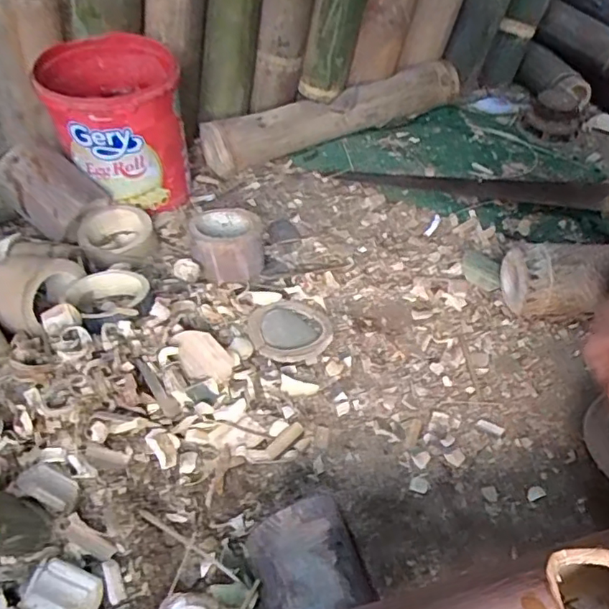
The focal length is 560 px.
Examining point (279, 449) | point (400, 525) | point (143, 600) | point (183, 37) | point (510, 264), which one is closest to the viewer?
point (143, 600)

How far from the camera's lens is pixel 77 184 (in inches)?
24.35

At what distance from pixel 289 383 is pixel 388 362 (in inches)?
4.09

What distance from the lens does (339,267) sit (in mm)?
624

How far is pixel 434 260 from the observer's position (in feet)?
2.143

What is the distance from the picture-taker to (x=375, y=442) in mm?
490

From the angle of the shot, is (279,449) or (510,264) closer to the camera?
(279,449)

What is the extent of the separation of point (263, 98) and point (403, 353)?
465 mm

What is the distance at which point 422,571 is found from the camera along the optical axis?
40.5 cm

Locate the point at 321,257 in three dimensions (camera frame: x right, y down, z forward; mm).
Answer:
(20, -52, 642)

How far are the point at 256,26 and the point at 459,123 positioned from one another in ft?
1.069

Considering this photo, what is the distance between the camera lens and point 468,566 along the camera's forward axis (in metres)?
0.406

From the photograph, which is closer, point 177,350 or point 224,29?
point 177,350

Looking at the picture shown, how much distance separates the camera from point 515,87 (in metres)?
0.975

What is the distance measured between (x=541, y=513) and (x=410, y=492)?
10.7 centimetres

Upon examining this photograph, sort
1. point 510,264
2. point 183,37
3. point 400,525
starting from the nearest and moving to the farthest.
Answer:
point 400,525 < point 510,264 < point 183,37

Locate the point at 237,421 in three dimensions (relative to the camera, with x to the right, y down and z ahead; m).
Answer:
(-0.059, 0.104, 0.495)

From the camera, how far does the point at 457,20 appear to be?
2.863ft

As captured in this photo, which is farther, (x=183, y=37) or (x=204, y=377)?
(x=183, y=37)

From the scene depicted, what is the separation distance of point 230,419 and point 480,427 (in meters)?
0.224

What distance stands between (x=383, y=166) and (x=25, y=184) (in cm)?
42.4

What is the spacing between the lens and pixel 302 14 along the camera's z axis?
772 mm

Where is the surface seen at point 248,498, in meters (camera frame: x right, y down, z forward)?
(-0.046, 0.158, 0.449)
